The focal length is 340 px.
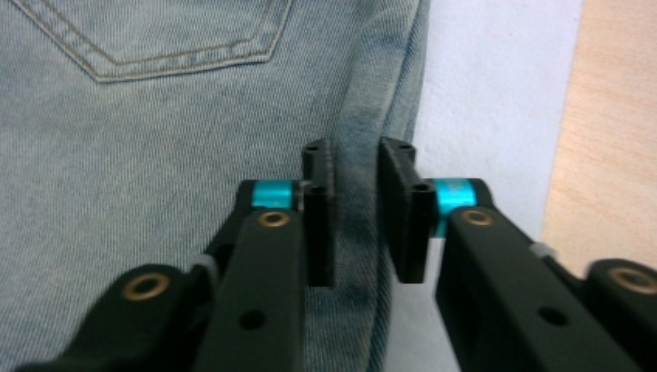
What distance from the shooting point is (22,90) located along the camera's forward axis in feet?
0.427

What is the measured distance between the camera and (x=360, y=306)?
9.2cm

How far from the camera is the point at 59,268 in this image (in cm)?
10.5

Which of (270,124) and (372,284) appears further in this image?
(270,124)

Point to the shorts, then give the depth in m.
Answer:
(154, 140), 0.119 m

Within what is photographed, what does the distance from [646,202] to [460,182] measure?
0.090 m

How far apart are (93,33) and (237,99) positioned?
6.9 cm

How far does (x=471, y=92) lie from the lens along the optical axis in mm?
134

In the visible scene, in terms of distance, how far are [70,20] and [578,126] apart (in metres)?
0.208

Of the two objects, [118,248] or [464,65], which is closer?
[118,248]

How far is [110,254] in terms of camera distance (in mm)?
106

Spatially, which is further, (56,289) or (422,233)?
(56,289)

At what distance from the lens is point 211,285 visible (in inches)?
2.42

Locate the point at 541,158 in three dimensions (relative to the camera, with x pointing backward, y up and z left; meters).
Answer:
(-0.125, 0.010, -0.080)

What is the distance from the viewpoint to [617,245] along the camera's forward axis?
0.115 metres

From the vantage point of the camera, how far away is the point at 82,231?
0.355 ft

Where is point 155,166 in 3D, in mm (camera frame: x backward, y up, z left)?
(-115, 6, 59)

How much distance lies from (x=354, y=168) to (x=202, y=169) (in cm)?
5.2
